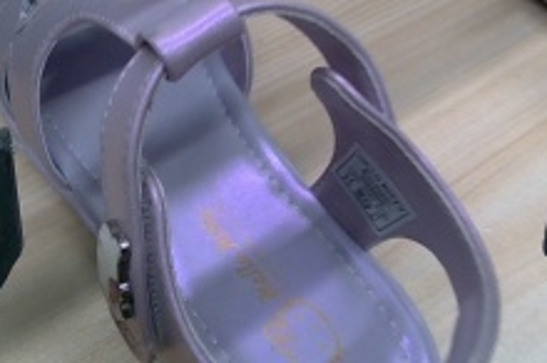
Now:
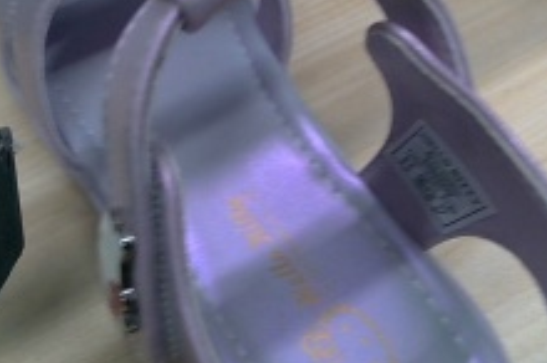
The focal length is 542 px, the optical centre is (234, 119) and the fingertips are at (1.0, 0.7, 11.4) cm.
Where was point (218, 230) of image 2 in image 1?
[192, 238]
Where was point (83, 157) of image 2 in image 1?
[72, 178]
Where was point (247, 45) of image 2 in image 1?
[214, 77]
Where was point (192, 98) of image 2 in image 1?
[168, 126]
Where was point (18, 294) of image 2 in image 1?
[14, 300]
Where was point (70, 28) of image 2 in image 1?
[59, 62]
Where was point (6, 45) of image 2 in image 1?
[3, 82]
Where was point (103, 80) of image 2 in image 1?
[99, 117]
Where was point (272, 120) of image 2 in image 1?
[237, 143]
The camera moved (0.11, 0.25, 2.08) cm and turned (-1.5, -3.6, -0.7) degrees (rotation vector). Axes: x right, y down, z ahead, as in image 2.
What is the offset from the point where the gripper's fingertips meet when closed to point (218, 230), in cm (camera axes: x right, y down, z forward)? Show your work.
Match in image 1: (192, 238)
Lens distortion: small
Without the rotation = (192, 238) rotated by (1.5, 3.6, 0.7) degrees = (225, 223)
Parallax in x = 225 - 218 = 7 px, too small to triangulate
Depth ≈ 11.5 cm
Right of the camera = (x - centre x) · depth / focal length = (218 - 234) · 11.5 / 542 = -0.3 cm
Down from the camera = (y - centre y) · depth / focal length = (230 - 119) · 11.5 / 542 = 2.4 cm
From the fingertips = (right, down, depth) - fingertips = (-0.3, 2.4, 11.5) - (1.0, 0.7, 11.4) = (-1.3, 1.7, 0.1) cm
Between the fingers? maybe
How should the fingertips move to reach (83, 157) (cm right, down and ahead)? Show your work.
Match in image 1: (72, 178)
Lens distortion: small
Without the rotation = (72, 178) rotated by (1.5, 3.6, 0.7) degrees = (108, 161)
Parallax in x = 108 - 83 = 25 px
Pixels from centre = 108 - 234 = -126 px
Depth = (focal length · move right - pixels from centre · move ahead) / parallax = (542 · 0.11 - (-126) · 2.08) / 25 = (59.62 - (-262.08)) / 25 = 321.7 / 25 = 12.9 cm
Right of the camera = (x - centre x) · depth / focal length = (83 - 234) · 12.9 / 542 = -3.6 cm
Down from the camera = (y - centre y) · depth / focal length = (157 - 119) · 12.9 / 542 = 0.9 cm
From the fingertips = (right, down, depth) - fingertips = (-3.6, 0.9, 12.9) - (1.0, 0.7, 11.4) = (-4.6, 0.2, 1.5) cm
Between the fingers? maybe
